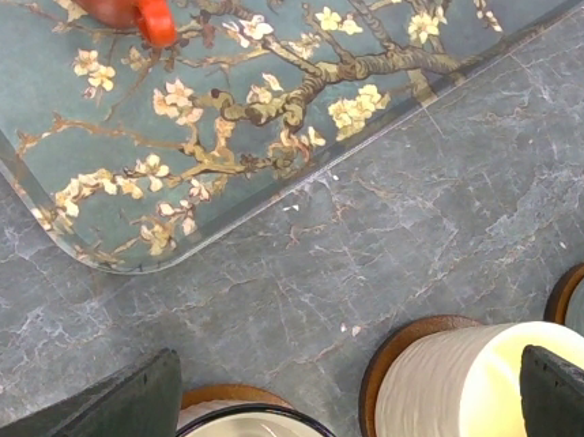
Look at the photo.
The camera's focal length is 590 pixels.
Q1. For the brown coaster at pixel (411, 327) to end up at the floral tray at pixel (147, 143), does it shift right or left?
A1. Left

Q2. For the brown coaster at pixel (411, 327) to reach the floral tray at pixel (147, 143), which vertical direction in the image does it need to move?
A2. Up

